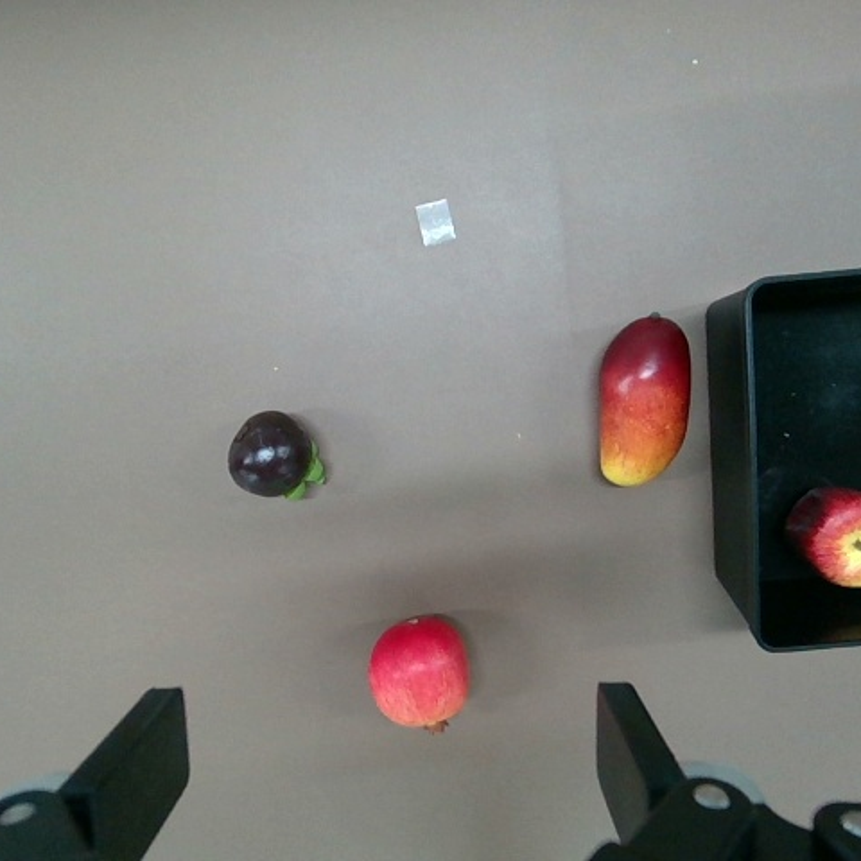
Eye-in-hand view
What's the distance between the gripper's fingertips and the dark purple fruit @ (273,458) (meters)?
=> 0.341
